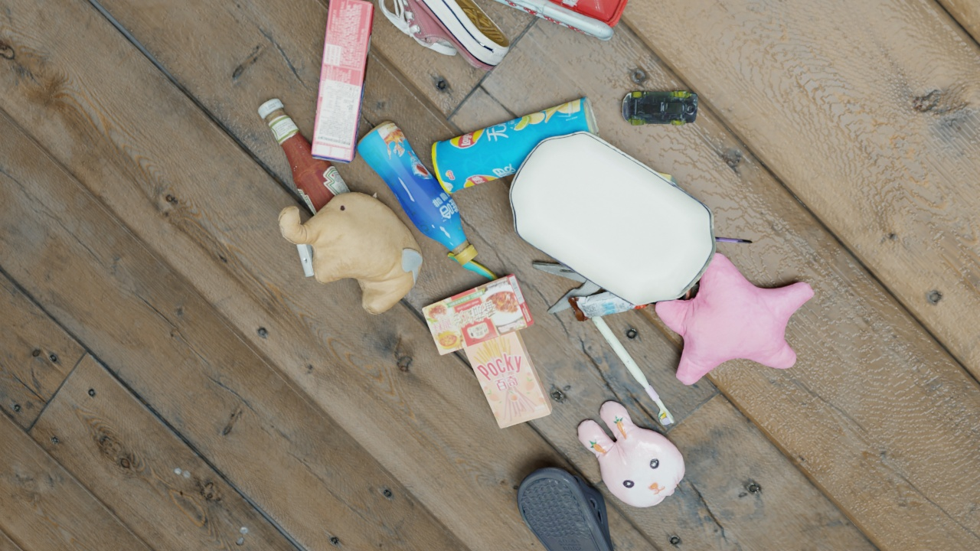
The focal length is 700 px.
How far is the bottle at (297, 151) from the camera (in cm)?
99.5
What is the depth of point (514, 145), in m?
0.876
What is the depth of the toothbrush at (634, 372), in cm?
99.1
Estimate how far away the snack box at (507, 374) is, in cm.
103.4
